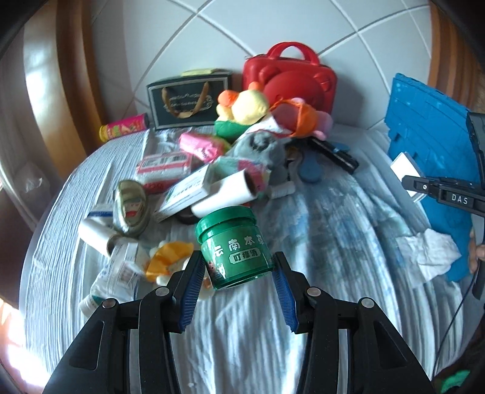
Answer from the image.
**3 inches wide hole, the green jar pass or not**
yes

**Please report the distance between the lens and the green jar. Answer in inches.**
3.8 inches

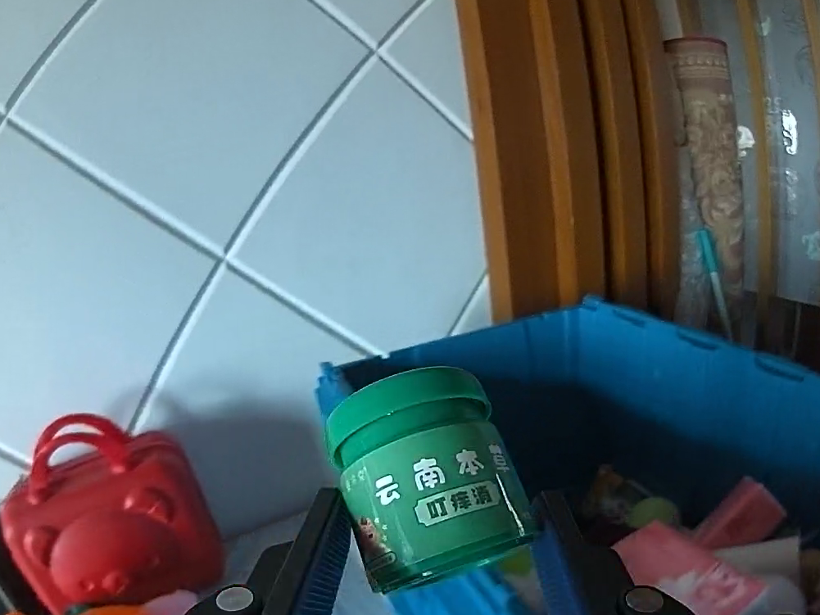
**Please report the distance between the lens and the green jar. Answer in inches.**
3.8 inches

